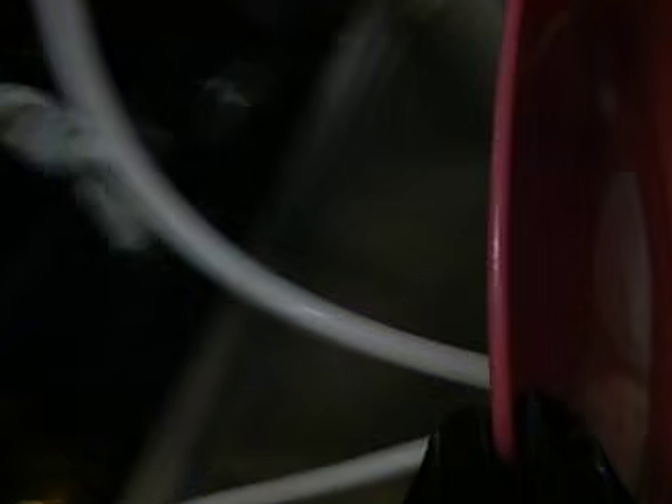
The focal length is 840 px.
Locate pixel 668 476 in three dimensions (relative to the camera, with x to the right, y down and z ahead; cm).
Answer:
(7.9, 5.3, 18.9)

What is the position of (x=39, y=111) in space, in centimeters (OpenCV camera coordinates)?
(-13.8, -6.6, 41.6)

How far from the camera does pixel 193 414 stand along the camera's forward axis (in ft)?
1.255

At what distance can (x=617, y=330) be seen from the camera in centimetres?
17.7

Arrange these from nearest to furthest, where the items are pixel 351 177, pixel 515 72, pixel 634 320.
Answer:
pixel 515 72 < pixel 634 320 < pixel 351 177

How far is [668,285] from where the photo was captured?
0.203 metres

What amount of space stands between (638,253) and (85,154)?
29.8cm

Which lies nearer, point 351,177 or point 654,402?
point 654,402

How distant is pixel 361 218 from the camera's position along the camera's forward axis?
0.463 metres

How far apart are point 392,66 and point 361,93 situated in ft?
0.102

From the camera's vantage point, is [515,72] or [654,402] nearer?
[515,72]

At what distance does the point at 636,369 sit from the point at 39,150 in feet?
1.070

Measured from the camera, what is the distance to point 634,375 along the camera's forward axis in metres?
0.183

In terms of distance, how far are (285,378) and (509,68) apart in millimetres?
313

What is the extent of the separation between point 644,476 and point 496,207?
4.18 inches

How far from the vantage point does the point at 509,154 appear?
0.103 meters

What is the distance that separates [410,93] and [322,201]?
0.328 feet

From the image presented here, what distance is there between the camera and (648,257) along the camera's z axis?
0.196m

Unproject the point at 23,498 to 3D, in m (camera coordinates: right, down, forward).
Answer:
(-0.132, 0.106, 0.373)

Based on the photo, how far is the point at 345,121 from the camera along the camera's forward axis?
0.476 meters

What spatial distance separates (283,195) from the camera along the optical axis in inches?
17.60

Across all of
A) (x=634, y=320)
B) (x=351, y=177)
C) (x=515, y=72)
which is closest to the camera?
(x=515, y=72)
